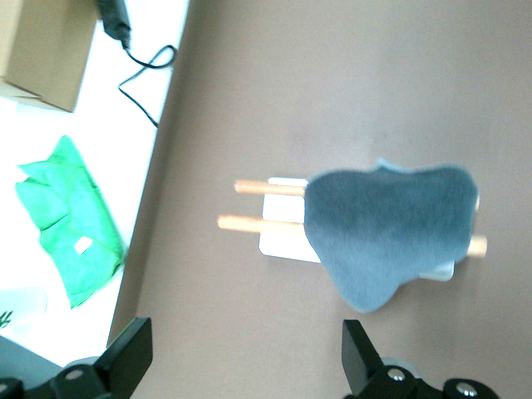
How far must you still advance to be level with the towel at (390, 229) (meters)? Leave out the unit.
0.105

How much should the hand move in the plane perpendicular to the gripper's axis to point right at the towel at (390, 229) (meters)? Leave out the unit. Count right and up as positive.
+0.111, +0.032

